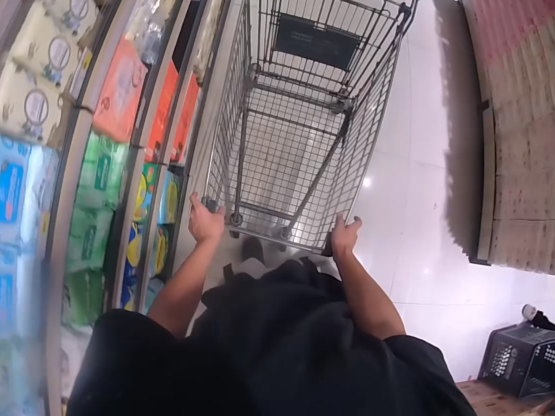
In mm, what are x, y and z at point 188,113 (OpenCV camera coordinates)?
(-372, -398, 1219)

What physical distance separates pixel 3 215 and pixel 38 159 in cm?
12.1

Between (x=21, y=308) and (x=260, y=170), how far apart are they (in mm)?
827

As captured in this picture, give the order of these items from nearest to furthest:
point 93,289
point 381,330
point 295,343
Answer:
point 295,343, point 381,330, point 93,289

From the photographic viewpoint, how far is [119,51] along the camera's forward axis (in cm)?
61.0

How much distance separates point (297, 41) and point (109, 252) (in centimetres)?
86.8

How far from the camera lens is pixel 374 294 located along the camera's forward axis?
0.52 metres

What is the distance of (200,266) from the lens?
58.0 cm

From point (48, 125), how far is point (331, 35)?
822 millimetres

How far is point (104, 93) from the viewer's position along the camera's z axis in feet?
1.97

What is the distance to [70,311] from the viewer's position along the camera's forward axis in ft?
2.04

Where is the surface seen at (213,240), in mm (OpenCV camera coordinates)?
(-136, 70, 652)

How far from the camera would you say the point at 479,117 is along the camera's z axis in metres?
1.56

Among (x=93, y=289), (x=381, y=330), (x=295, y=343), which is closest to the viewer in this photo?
(x=295, y=343)

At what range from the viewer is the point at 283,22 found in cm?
82.3

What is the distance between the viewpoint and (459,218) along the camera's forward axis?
4.996ft

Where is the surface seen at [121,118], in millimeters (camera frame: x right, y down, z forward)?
(-412, -238, 723)

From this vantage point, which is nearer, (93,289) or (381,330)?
(381,330)

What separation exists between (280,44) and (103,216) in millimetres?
769

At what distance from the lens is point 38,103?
35.5 centimetres

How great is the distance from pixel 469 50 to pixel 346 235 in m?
1.77
